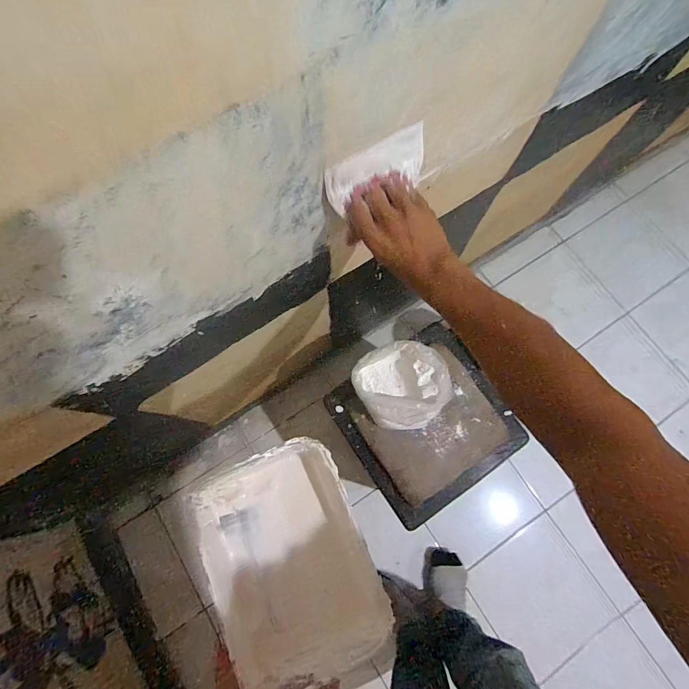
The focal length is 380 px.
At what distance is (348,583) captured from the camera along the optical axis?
0.331m

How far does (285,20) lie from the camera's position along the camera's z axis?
0.234 metres

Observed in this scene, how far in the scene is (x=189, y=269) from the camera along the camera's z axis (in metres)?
0.386

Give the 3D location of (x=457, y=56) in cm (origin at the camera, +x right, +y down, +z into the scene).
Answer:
(10.7, -27.3, 36.0)

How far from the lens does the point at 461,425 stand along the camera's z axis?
0.704m

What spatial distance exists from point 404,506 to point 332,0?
69.2 cm

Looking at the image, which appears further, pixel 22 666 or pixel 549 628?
pixel 549 628

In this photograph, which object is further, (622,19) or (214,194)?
(622,19)

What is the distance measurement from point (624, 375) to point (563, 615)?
0.793m

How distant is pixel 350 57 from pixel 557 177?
965 mm

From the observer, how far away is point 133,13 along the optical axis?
0.620 feet

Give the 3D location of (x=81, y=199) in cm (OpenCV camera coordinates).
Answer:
(-17.8, -9.8, 25.7)

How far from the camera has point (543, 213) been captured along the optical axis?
3.658 feet

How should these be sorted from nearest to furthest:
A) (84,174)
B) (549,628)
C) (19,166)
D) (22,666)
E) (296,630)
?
(19,166) < (84,174) < (296,630) < (22,666) < (549,628)

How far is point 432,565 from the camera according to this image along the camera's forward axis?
3.258ft

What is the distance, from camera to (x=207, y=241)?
36.8 cm

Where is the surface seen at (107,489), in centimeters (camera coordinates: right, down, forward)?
(-51.9, 31.8, 83.1)

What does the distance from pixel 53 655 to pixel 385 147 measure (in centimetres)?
100.9

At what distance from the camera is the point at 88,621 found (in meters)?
0.766

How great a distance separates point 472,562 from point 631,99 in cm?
106.2

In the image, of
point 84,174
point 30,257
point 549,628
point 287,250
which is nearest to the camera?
point 84,174

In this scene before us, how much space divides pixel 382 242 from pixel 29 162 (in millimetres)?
301

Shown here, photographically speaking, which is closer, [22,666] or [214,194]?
[214,194]
